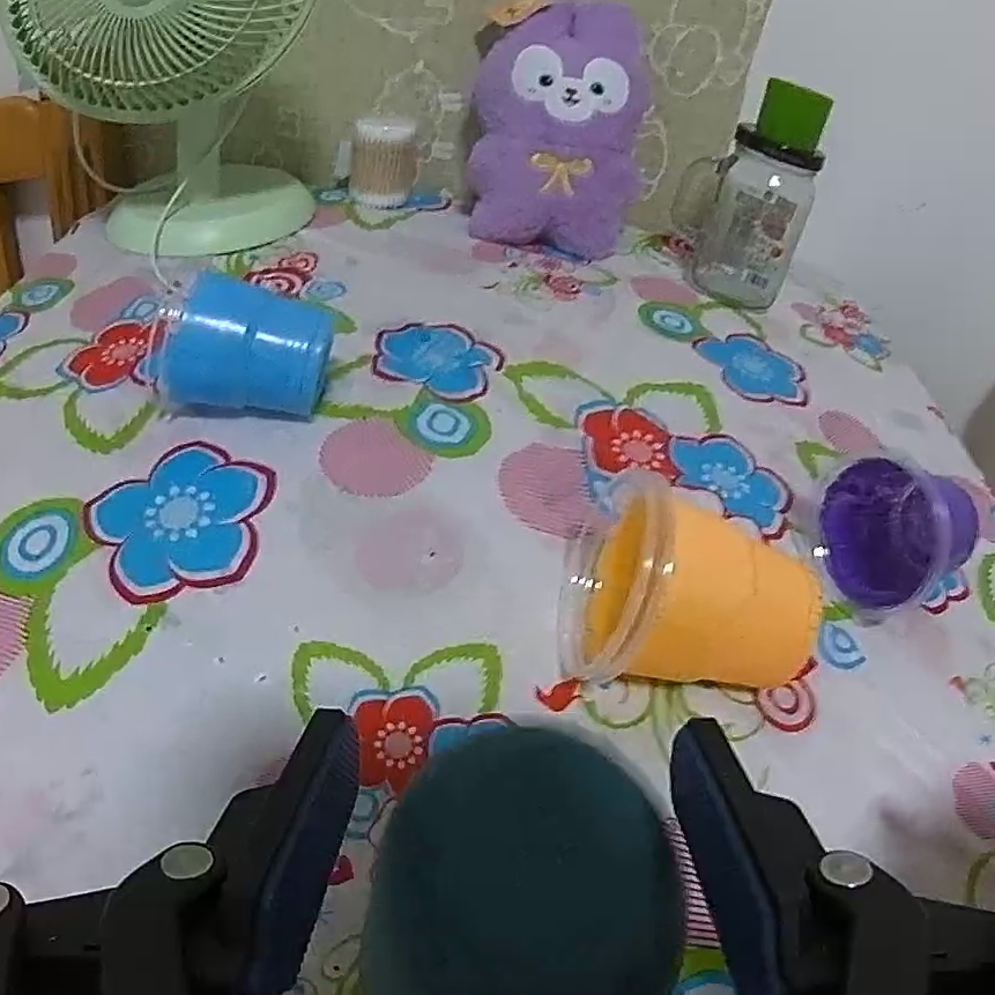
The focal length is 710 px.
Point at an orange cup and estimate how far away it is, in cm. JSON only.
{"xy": [666, 593], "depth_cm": 21.8}
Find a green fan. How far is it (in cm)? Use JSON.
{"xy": [133, 20], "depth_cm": 29.0}
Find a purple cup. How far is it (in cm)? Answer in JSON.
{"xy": [897, 525], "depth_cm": 32.0}
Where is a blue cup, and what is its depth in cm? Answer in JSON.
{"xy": [236, 348], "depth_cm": 29.6}
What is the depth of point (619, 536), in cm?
27.2
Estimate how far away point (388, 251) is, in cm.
49.4
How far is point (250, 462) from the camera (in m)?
0.314
